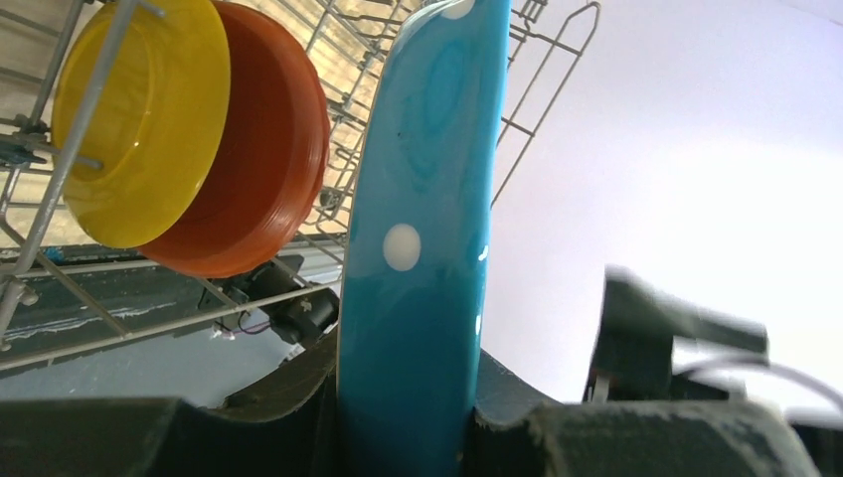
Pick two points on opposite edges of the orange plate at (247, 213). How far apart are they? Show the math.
True span: about 15.3 cm
Opposite edges: (211, 277), (287, 32)
Span in pixels = sqrt((287 - 211)^2 + (277 - 32)^2) = 257 px
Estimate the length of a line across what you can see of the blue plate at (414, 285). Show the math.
True span: about 2.5 cm
Opposite edges: (350, 230), (488, 242)
Span in pixels = sqrt((488 - 350)^2 + (242 - 230)^2) = 139 px
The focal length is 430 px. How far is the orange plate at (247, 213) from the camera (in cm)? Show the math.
Depth = focal length * true span / span in pixels = 430 * 15.3 / 257 = 25.6 cm
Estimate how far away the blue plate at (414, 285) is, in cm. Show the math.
Depth = focal length * true span / span in pixels = 430 * 2.5 / 139 = 7.7 cm
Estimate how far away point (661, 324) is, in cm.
26.1
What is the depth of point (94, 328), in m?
0.43
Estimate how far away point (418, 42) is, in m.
0.08
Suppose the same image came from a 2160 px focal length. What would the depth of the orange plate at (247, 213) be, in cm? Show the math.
Depth = focal length * true span / span in pixels = 2160 * 15.3 / 257 = 128.6 cm
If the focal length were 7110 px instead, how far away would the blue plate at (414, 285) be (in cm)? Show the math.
Depth = focal length * true span / span in pixels = 7110 * 2.5 / 139 = 127.9 cm
